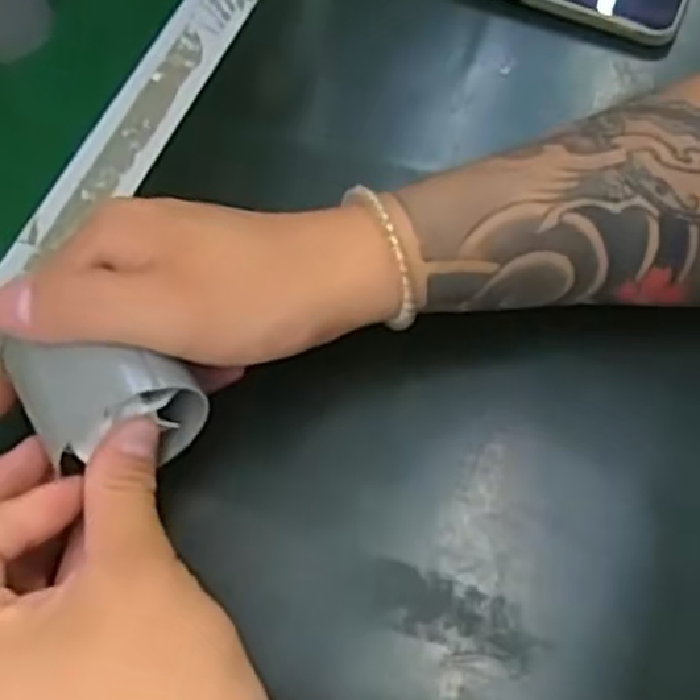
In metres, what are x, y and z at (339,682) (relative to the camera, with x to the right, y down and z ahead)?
(-0.002, 0.110, 0.322)

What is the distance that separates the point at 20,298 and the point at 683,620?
0.250m

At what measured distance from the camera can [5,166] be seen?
2.125 feet

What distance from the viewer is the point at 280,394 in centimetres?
36.4

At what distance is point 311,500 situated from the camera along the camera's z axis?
1.150 ft

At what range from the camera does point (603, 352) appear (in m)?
0.366

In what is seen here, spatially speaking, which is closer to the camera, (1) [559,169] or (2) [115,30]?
(1) [559,169]

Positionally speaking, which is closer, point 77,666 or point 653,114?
point 77,666

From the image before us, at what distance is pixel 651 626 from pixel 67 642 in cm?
19.4

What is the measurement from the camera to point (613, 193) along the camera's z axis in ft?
1.065

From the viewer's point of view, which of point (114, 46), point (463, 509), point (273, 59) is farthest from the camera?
point (114, 46)

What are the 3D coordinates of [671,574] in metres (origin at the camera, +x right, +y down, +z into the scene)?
(0.119, 0.082, 0.334)

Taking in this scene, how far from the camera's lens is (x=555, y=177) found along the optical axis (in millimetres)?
328

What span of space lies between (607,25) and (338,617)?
0.317 meters

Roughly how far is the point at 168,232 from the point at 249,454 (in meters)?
0.096

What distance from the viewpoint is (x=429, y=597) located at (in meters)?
0.332

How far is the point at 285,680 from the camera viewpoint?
323 millimetres

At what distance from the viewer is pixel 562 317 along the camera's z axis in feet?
1.198

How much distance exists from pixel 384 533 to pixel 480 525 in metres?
0.036

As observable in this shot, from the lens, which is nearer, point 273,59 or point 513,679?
point 513,679

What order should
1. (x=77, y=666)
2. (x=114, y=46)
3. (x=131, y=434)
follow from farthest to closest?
(x=114, y=46), (x=131, y=434), (x=77, y=666)

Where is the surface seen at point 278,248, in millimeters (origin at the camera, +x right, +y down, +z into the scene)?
(-24, -36, 313)

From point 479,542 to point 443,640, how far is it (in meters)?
0.036
